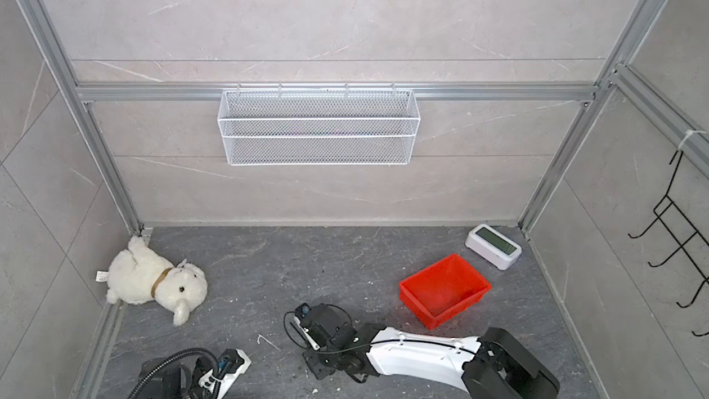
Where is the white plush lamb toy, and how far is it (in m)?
(135, 275), 1.001 m
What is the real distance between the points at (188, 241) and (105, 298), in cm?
28.0
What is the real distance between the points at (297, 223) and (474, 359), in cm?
82.3
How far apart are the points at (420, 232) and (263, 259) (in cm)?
47.3
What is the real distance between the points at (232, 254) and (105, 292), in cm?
33.7
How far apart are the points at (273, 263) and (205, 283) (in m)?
0.194
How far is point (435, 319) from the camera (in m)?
0.965
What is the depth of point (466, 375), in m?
0.501
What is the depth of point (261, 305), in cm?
105.2
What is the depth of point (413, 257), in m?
1.160
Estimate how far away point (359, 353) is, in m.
0.657
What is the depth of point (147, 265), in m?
1.017
